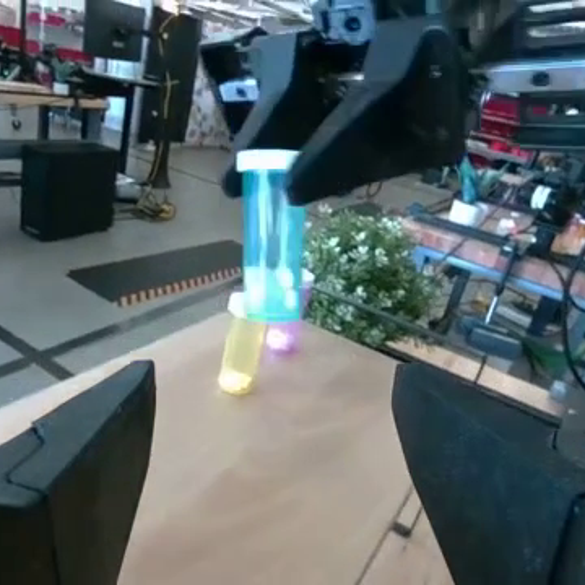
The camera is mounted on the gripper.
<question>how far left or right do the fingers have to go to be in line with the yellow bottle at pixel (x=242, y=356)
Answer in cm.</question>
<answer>0.7 left</answer>
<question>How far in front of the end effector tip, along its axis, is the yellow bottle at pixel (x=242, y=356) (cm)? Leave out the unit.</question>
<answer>20.1</answer>
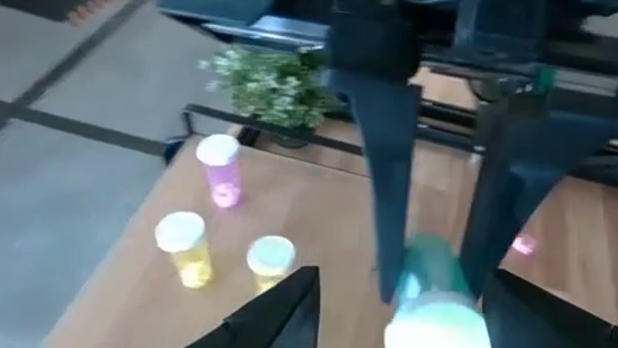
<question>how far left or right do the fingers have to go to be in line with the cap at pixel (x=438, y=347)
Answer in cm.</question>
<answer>0.9 right</answer>
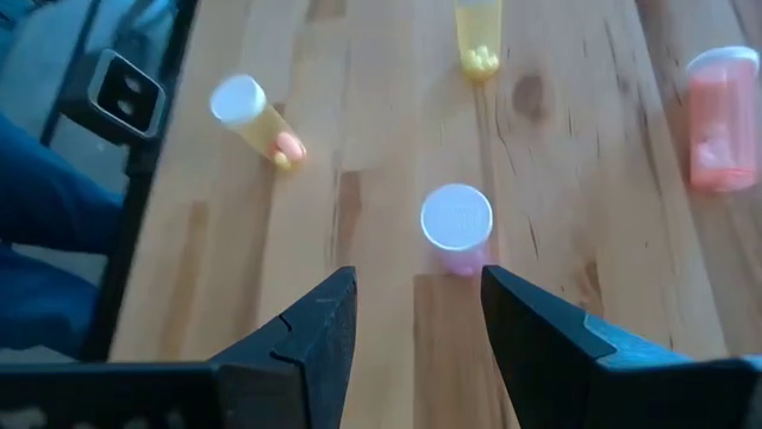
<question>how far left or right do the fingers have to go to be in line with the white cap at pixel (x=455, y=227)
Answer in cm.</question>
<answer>1.5 right</answer>
